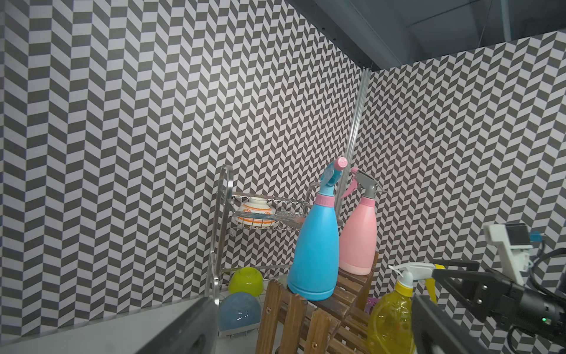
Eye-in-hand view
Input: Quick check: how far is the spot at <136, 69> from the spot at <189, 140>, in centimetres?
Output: 18.0 centimetres.
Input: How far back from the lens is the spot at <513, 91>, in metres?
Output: 0.567 metres.
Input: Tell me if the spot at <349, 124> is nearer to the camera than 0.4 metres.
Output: No.
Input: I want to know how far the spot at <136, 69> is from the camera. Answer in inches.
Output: 18.1 inches.
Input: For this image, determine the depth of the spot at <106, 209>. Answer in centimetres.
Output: 47.8 centimetres.
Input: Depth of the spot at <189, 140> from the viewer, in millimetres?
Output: 558 millimetres.
